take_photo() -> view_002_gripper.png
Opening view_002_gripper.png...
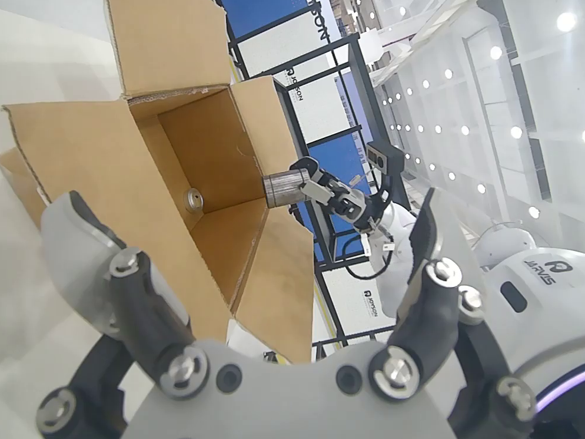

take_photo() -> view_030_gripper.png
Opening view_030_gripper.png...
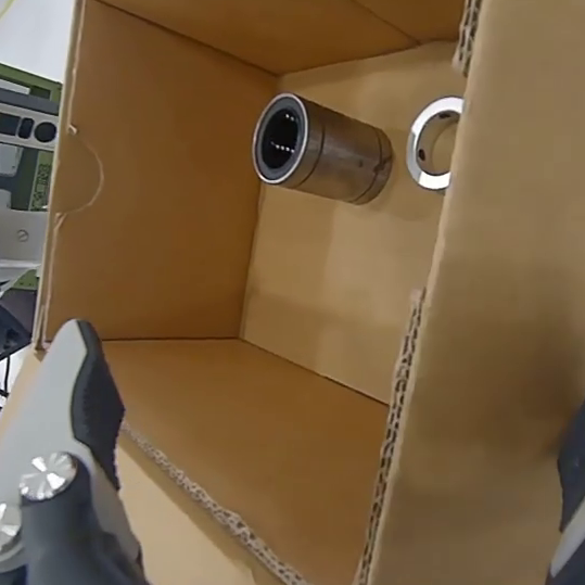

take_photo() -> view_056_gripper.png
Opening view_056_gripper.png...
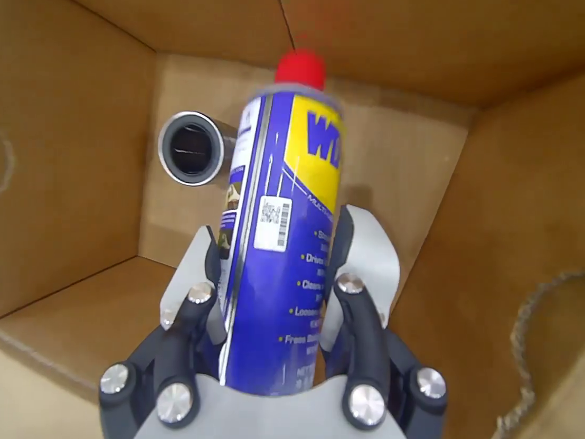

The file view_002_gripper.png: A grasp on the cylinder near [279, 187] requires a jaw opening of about 6.0 cm.
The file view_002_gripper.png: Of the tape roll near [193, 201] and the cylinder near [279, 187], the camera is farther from the tape roll.
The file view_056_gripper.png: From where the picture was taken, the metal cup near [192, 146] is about 18.7 cm away.
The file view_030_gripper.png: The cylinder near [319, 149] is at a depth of 28.1 cm.
